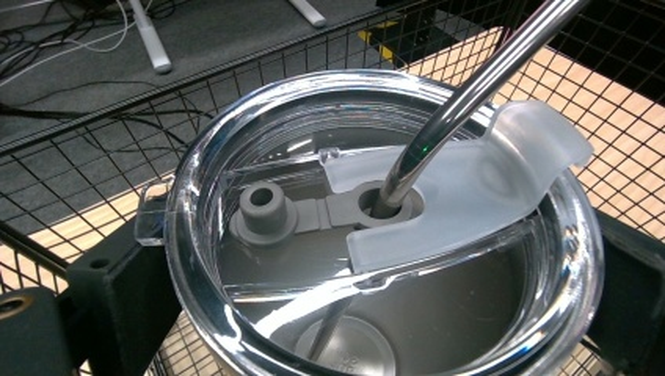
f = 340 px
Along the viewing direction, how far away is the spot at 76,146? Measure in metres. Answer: 1.19 m
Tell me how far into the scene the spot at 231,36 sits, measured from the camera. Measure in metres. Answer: 1.61 m
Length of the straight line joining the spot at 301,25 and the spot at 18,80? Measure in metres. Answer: 1.24 m
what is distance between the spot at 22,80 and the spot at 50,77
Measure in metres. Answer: 0.11 m
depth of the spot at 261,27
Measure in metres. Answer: 1.66 m
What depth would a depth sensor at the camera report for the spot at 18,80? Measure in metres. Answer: 1.41 m
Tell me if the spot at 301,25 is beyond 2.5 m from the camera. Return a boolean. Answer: false
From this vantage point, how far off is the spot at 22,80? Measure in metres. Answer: 1.41 m
